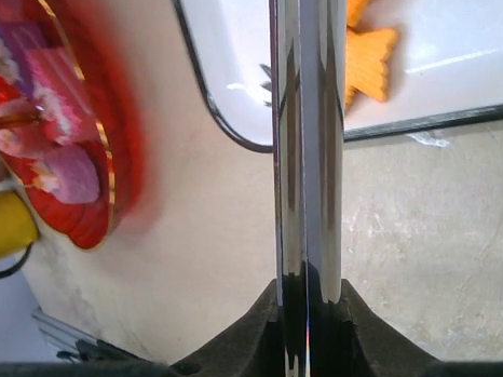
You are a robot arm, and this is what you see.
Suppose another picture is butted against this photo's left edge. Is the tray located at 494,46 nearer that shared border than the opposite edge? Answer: no
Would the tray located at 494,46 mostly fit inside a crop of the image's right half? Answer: yes
